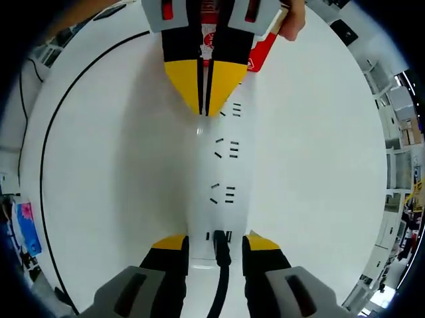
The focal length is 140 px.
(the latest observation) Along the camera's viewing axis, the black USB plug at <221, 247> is 0.096 m out.
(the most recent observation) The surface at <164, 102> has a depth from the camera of 0.126 m.
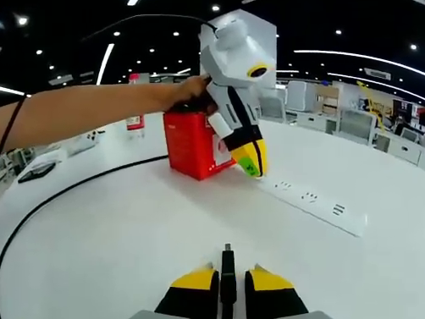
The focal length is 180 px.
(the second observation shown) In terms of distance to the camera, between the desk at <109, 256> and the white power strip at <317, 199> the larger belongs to the white power strip.
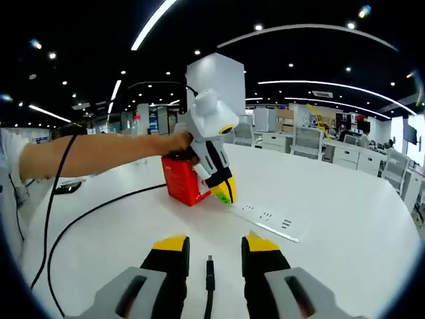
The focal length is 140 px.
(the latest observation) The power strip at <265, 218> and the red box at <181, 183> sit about 0.181 m from each other.
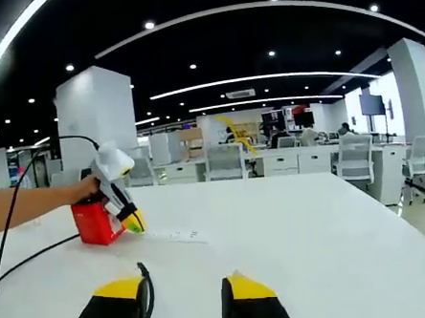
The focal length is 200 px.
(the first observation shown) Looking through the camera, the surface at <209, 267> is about 0.120 m away.
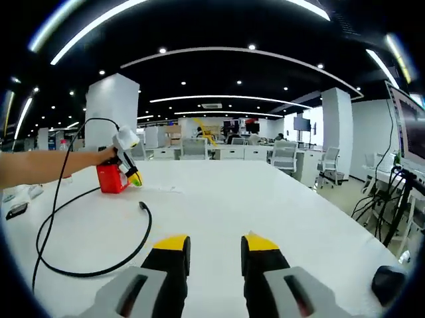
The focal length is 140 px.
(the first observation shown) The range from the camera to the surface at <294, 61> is 0.150 m.
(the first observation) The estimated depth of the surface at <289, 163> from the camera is 0.135 m.
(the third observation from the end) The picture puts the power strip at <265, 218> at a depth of 0.240 m.
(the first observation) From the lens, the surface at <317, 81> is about 0.153 m away.
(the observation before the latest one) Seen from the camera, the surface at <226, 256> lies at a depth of 0.310 m.
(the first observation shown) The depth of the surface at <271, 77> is 0.141 m.
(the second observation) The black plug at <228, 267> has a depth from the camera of 0.101 m.
